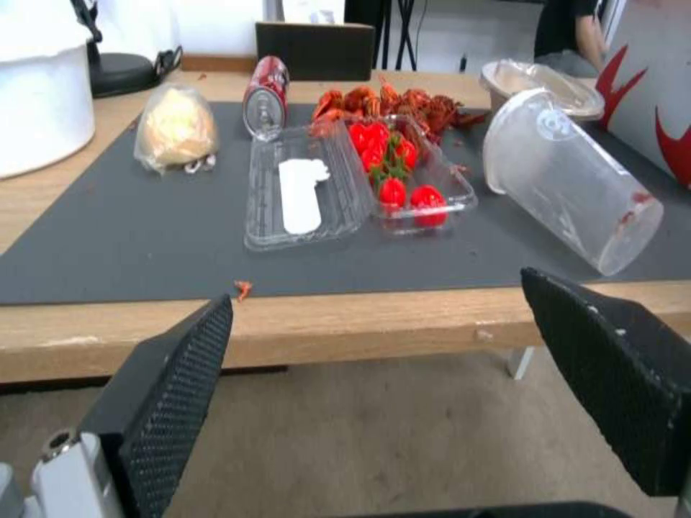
How much further from the lens than point (129, 402) is point (207, 35)? Report lengths in cm. Just the number. -> 63.1
Give me the direct distance from point (516, 367) to point (275, 410). Report lengths in cm. Just the number. -> 83.0
Which is at less depth: point (275, 410) or point (297, 50)? -> point (297, 50)
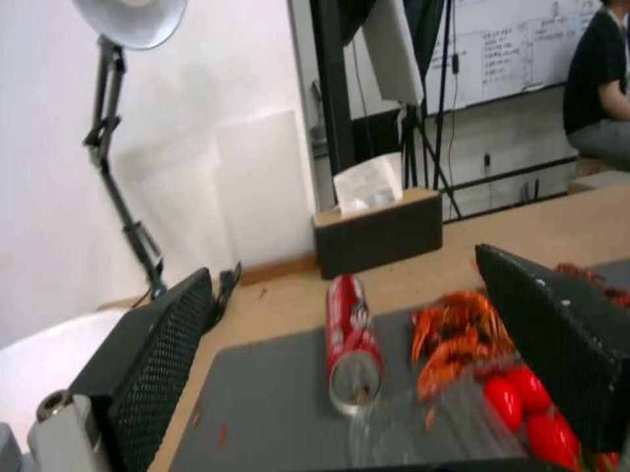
How much further from the lens than point (333, 358) is point (211, 215)? Report lengths in cm. Just the number. -> 34.6
Give me the direct distance from point (427, 49) to point (165, 354). Report lengths in cm. Just the number. -> 125.1
Which is at less depth: point (130, 335) or point (629, 67)? -> point (130, 335)
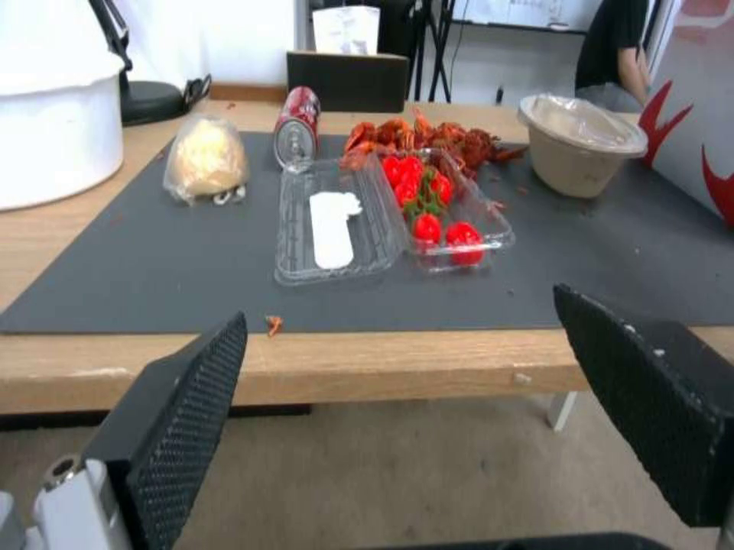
How much further from the lens than point (80, 501) is point (422, 502)? Report lengths in cm. Just the number. -> 94.6
Give me the direct distance from point (597, 283) to point (502, 464). Report lengths in cm. Just the number. -> 89.6
Which is at less depth: point (490, 312) or point (470, 422)? -> point (490, 312)
